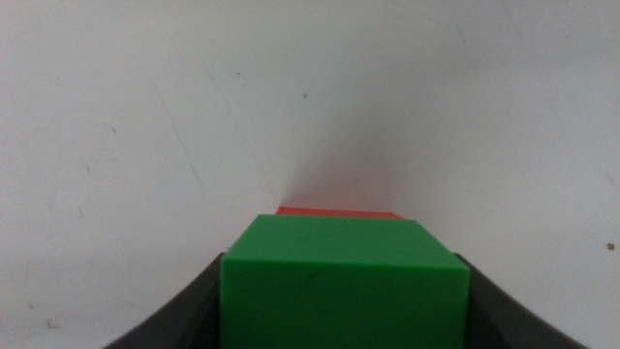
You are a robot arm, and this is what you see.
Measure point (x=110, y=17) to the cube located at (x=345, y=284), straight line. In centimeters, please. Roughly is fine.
~15 centimeters.
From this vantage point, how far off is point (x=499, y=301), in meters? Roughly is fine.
~0.09 meters.
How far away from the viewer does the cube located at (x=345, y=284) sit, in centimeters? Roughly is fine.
~9 centimeters.
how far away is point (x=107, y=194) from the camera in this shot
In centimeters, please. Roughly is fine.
~19 centimeters.
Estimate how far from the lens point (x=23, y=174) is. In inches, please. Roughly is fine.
~7 inches.
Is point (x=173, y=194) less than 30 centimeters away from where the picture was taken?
Yes.
